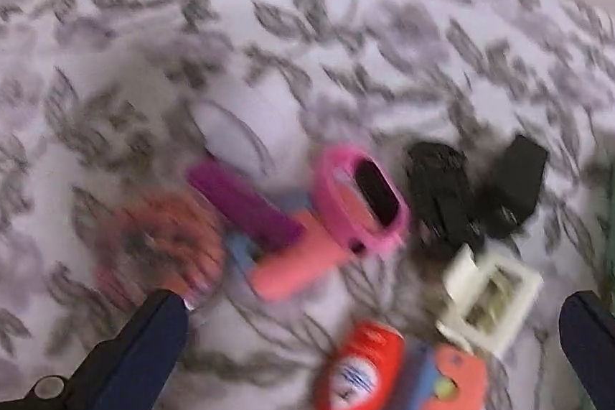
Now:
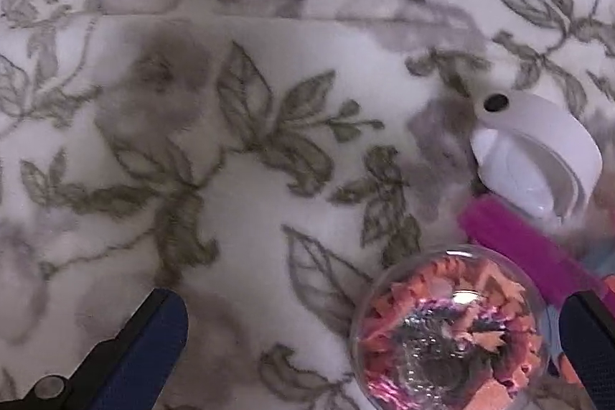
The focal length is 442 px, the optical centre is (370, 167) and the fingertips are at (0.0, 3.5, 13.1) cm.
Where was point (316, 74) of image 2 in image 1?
[107, 86]
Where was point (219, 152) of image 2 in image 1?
[42, 141]
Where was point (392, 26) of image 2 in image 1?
[165, 50]
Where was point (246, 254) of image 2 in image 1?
[48, 206]
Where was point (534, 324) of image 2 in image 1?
[220, 242]
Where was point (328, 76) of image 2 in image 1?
[115, 87]
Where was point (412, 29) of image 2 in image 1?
[178, 50]
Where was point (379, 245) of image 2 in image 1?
[128, 195]
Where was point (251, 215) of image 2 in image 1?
[55, 180]
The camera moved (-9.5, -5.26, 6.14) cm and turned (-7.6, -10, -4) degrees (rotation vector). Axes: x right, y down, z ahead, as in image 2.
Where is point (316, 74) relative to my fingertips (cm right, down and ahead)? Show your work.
Same point in image 1: (107, 86)
Lens distortion: too large to triangulate
Depth: about 19.8 cm
Right of the camera = (x - centre x) * depth / focal length = (316 - 370) * 19.8 / 442 = -2.4 cm
Down from the camera = (y - centre y) * depth / focal length = (74 - 167) * 19.8 / 442 = -4.2 cm
Offset = (right, down, depth) - fingertips = (-2.4, -4.2, 19.8) - (0.0, 3.5, 13.1) = (-2.4, -7.7, 6.7) cm
Between the fingers? no
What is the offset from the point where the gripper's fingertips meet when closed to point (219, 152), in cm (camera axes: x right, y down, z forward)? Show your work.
Same point in image 1: (42, 141)
Lens distortion: too large to triangulate
Depth: about 18.2 cm
Right of the camera: about -6.5 cm
Down from the camera: about -0.6 cm
Offset = (right, down, depth) - fingertips = (-6.5, -0.6, 18.2) - (0.0, 3.5, 13.1) = (-6.5, -4.1, 5.1) cm
Between the fingers? no
